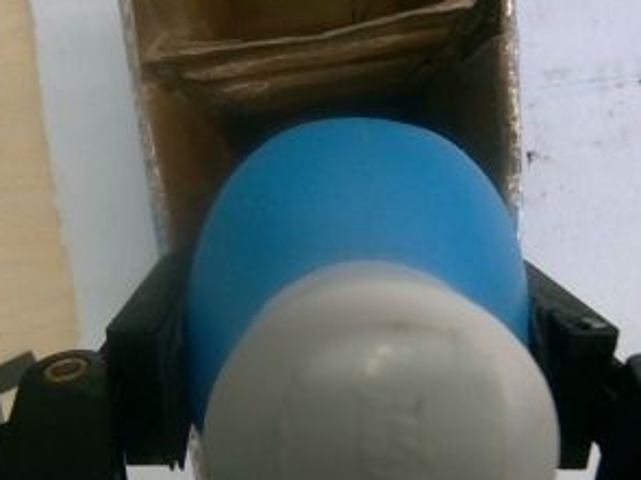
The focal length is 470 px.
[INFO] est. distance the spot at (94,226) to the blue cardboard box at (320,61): 218 millimeters
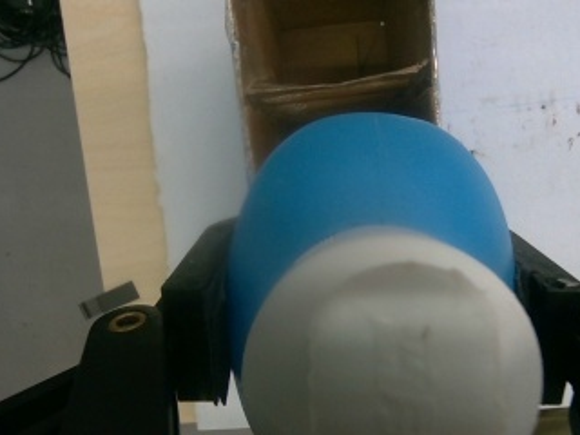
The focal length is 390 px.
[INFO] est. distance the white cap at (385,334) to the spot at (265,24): 290 millimeters
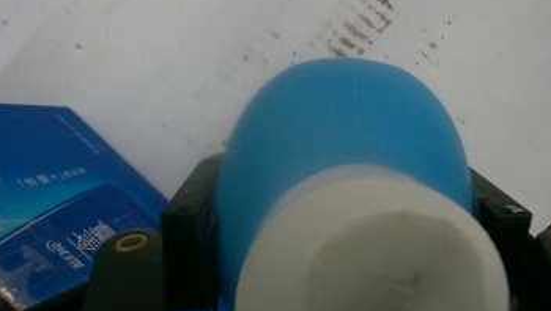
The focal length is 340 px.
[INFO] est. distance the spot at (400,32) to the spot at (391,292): 270 millimeters
